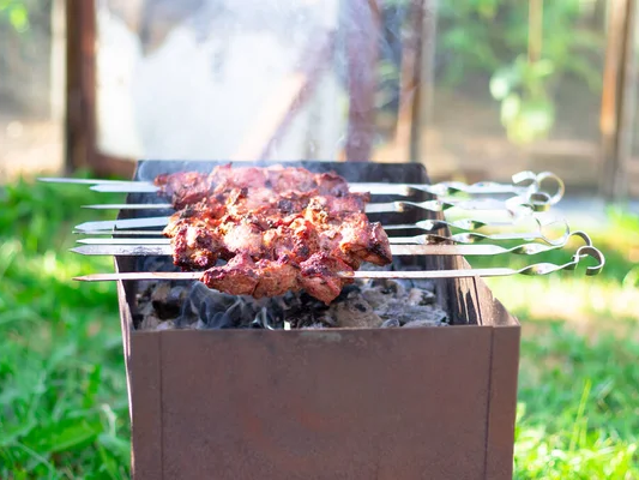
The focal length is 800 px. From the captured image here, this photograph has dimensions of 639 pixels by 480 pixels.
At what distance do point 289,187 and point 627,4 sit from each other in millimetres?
4817

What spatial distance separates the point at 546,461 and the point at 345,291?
100cm

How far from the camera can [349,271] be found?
1955 mm

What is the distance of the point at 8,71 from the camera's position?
6.71m

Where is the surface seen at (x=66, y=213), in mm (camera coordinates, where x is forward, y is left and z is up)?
(5630, 1783, 190)

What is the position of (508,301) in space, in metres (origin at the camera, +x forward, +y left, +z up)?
(4.67, -1.10, -0.36)

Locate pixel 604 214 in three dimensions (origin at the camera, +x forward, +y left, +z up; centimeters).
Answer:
(649, -229, 21)

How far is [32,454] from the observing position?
2.68 m

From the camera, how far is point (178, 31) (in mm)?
5402

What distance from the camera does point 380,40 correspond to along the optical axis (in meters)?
5.39

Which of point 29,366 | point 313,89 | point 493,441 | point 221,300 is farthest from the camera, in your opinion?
point 313,89

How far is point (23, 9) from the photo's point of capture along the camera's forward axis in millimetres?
6631

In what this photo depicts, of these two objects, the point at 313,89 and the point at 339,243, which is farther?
the point at 313,89

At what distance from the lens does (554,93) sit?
22.6 ft

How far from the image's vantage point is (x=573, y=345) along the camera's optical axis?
3987 mm

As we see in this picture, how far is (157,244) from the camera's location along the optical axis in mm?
2071

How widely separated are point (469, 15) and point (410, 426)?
18.3ft

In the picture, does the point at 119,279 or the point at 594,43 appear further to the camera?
the point at 594,43

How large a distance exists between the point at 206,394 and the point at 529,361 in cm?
257

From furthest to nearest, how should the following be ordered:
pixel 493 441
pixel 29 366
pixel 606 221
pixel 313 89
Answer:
1. pixel 606 221
2. pixel 313 89
3. pixel 29 366
4. pixel 493 441

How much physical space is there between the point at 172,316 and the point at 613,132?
5077 mm

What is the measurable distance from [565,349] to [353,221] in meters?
2.26
